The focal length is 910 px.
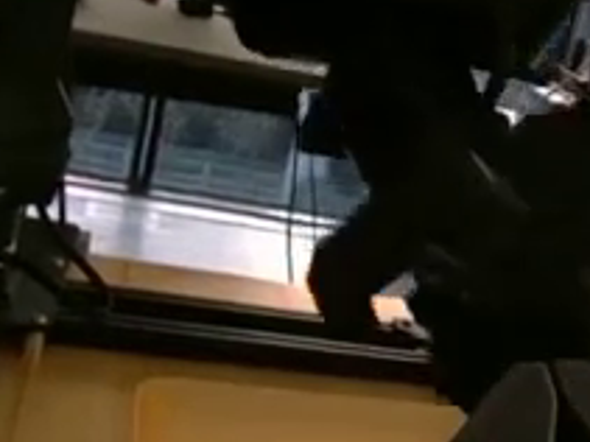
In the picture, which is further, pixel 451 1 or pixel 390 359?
pixel 390 359

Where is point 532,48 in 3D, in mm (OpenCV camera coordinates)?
(84, -61, 310)

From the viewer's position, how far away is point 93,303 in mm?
703

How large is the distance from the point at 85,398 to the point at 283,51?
32.8 centimetres

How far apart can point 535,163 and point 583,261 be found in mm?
38

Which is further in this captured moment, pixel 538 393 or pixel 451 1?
pixel 451 1

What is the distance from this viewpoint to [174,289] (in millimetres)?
766

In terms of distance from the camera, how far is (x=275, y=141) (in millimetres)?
3591

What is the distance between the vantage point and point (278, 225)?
11.947 ft

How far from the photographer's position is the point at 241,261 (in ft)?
10.319

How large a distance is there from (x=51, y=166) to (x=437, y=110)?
0.396m

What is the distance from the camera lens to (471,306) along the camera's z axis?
0.269 meters

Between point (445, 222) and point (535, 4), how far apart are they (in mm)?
90

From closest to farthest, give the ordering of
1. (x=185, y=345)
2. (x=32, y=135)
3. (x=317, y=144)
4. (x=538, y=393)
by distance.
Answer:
(x=538, y=393) < (x=317, y=144) < (x=32, y=135) < (x=185, y=345)

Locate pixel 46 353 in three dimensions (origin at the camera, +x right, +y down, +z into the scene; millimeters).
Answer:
(-163, 90, 650)

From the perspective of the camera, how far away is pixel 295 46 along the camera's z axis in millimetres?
350

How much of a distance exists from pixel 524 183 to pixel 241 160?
10.941 ft

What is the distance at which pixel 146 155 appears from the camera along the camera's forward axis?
11.802ft

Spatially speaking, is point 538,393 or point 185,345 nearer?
point 538,393

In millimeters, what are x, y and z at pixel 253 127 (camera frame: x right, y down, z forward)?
(-144, -360, 3577)

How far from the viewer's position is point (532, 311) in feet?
0.865

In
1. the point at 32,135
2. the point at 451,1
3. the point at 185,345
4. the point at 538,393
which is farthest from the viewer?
the point at 185,345

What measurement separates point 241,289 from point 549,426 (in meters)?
0.721
